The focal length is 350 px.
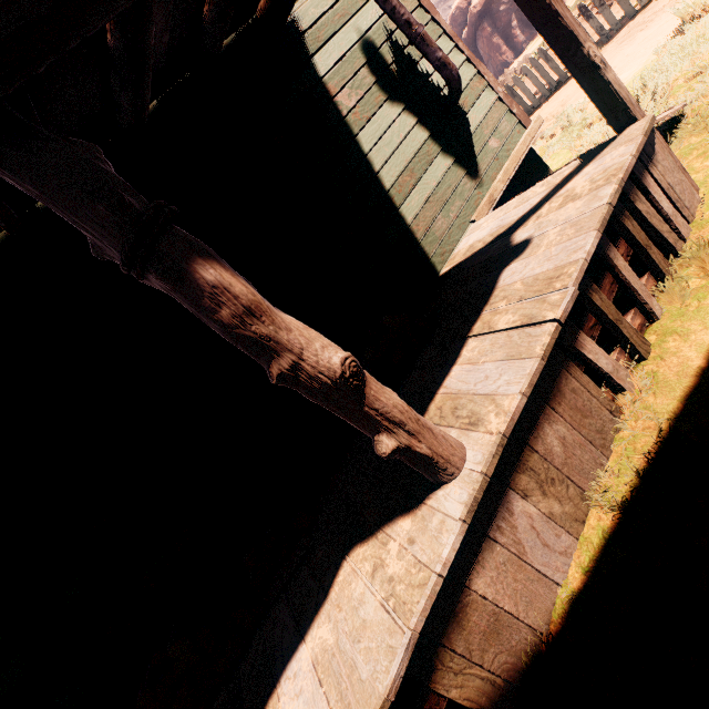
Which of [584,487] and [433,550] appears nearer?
[433,550]

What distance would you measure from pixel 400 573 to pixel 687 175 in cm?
382

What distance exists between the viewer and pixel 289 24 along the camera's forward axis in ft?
12.3

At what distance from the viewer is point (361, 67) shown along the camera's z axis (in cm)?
405

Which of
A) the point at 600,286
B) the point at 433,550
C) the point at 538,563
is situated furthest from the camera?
the point at 600,286

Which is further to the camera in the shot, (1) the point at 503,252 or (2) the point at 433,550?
(1) the point at 503,252

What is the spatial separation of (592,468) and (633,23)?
10038mm

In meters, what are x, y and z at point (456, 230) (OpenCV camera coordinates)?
(1.26, -1.52, 4.36)

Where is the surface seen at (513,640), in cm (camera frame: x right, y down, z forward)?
(82, 148, 184)

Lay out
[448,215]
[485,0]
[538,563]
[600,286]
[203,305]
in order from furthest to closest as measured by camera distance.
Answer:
1. [485,0]
2. [448,215]
3. [600,286]
4. [538,563]
5. [203,305]

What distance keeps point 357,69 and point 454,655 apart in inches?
206

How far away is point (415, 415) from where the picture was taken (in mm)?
1812

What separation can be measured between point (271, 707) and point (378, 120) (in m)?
5.13

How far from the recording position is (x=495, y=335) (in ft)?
8.04

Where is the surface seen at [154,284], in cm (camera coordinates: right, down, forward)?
(-86, -30, 152)

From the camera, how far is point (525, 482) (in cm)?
196

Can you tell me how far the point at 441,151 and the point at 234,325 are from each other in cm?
406

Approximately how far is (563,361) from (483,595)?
4.52 ft

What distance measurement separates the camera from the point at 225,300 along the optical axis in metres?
1.49

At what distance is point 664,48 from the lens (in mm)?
5254

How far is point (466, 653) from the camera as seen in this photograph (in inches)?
68.0

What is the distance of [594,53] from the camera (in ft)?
8.60

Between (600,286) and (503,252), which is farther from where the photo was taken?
(503,252)
